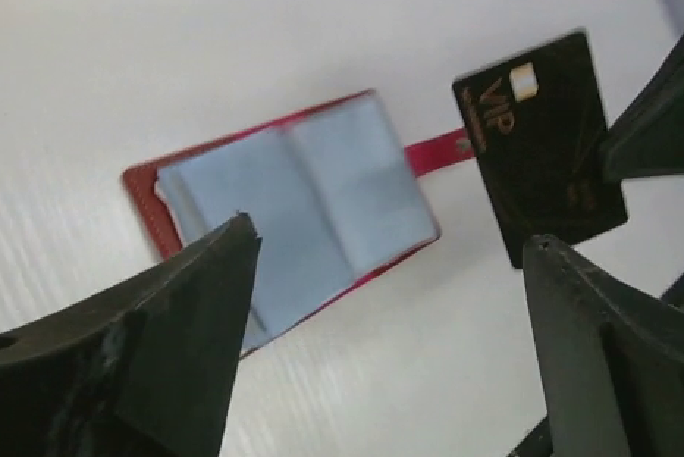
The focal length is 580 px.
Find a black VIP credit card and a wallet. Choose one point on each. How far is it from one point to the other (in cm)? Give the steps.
Black VIP credit card: at (530, 106), depth ≈ 21.3 cm
Wallet: at (322, 177), depth ≈ 31.9 cm
Difference in the image plane ≈ 9.9 cm
Depth difference = 31.9 - 21.3 = 10.6 cm
Total distance = √(difference in the image plane² + depth difference²) = √(9.9² + 10.6²) = 14.5 cm
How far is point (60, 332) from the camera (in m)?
0.084
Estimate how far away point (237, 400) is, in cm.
26.9
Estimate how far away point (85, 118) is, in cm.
26.2
